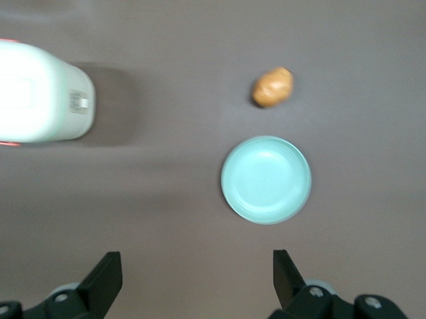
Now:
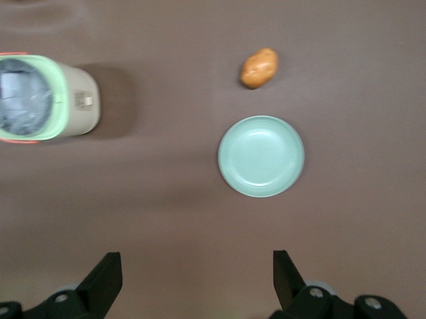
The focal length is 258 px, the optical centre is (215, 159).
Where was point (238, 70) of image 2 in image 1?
[250, 87]
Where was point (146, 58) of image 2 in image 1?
[151, 64]
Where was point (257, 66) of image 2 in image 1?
[271, 85]
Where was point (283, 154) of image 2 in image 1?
[289, 179]
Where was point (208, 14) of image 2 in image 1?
[223, 25]
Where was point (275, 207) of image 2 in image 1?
[276, 234]
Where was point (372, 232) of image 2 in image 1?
[372, 266]
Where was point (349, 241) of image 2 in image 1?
[348, 274]
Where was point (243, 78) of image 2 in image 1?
[255, 95]
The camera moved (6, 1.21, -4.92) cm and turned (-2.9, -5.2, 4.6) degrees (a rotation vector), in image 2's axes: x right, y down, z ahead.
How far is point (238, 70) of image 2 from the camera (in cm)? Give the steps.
Same point in image 1: (250, 87)
Lens distortion: small
Corrected for the turn = (250, 87) rotated by (2.9, 5.2, -4.6) degrees = (268, 68)
Shift in x = 268 - 238 = 30 px
Pixels from centre = 268 - 215 = 53 px
Depth = (focal length * move right - pixels from centre * move ahead) / shift = (258 * 6 - 53 * (-4.92)) / 30 = (1548 - (-260.76)) / 30 = 1808.76 / 30 = 60.3 cm
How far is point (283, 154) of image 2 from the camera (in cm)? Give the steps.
Same point in image 1: (289, 179)
Lens distortion: small
Corrected for the turn = (289, 179) rotated by (2.9, 5.2, -4.6) degrees = (316, 159)
Shift in x = 316 - 283 = 33 px
Pixels from centre = 316 - 215 = 101 px
Depth = (focal length * move right - pixels from centre * move ahead) / shift = (258 * 6 - 101 * (-4.92)) / 33 = (1548 - (-496.92)) / 33 = 2044.92 / 33 = 62.0 cm
